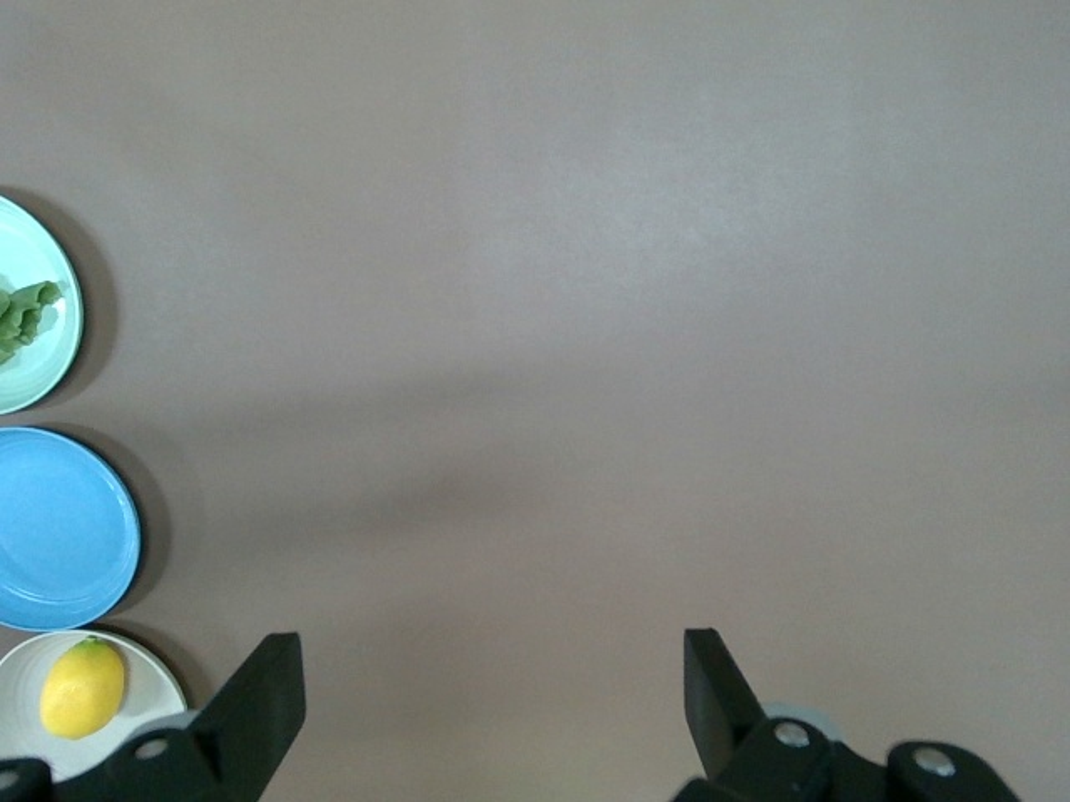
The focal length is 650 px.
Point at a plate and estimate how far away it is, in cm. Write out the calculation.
Pixel: (69, 530)
Endpoints: (70, 440), (70, 627)
Size in pixels = 627 - 440 = 187 px
True size ~ 18.1 cm
Distance from the camera = focal length * true size / size in pixels = 650 * 18.1 / 187 = 62.9 cm
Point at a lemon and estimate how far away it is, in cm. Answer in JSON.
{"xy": [87, 677], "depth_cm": 58.9}
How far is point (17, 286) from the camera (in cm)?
56.0
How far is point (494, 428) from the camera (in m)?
0.58
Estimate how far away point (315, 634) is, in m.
0.62
